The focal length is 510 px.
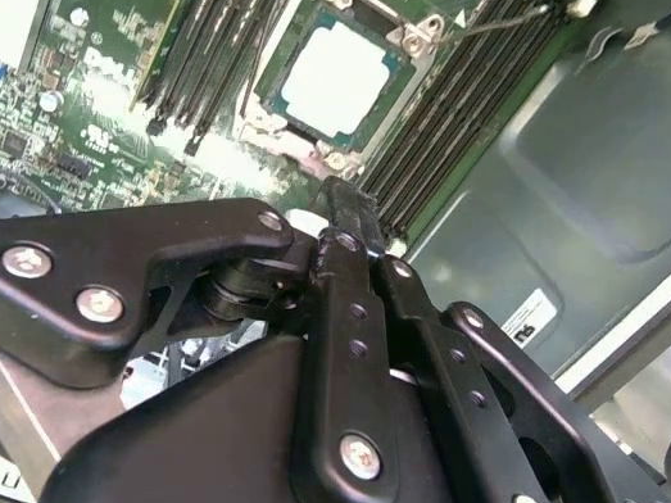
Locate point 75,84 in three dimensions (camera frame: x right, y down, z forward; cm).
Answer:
(-13.3, -8.6, 24.8)

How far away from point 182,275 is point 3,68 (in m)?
0.221

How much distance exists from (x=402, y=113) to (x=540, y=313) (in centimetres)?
12.6

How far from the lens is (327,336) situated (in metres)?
0.083

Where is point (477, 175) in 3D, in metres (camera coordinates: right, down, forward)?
(0.078, -0.042, 0.283)

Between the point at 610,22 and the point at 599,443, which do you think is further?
the point at 610,22

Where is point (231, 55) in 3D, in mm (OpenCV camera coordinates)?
(-51, -97, 244)

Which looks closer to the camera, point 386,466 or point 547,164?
point 386,466

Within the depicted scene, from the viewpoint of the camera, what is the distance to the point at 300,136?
266 millimetres

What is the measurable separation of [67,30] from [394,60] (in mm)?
161

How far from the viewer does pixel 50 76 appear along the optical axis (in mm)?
241

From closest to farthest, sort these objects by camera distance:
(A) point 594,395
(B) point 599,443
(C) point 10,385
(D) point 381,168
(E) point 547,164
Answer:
1. (C) point 10,385
2. (B) point 599,443
3. (A) point 594,395
4. (E) point 547,164
5. (D) point 381,168

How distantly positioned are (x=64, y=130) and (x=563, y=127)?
0.251 m

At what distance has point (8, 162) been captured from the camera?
265 millimetres

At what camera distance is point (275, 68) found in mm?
249

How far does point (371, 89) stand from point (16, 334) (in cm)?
22.0

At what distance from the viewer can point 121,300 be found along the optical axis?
70 millimetres

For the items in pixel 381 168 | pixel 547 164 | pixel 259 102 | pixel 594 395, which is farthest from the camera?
pixel 381 168

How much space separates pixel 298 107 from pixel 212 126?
0.048m

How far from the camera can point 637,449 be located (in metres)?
0.342

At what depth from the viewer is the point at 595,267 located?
0.183m

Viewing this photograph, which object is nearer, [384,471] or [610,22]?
[384,471]

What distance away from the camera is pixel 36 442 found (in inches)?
2.36
